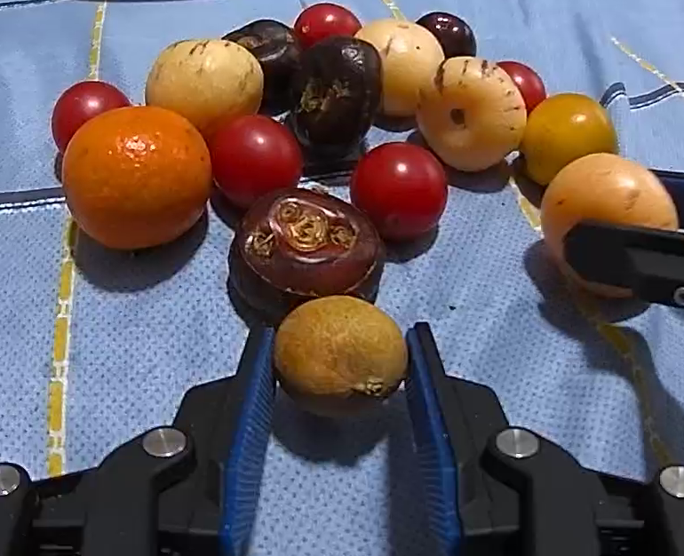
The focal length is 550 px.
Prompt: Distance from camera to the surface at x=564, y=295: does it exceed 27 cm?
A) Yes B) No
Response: B

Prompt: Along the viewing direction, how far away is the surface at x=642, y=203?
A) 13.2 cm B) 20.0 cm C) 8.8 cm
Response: A

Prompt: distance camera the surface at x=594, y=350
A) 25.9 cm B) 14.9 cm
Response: B

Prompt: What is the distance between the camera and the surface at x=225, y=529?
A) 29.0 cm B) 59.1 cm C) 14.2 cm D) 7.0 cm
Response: D

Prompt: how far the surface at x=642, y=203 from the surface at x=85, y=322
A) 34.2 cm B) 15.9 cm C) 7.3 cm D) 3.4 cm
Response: B

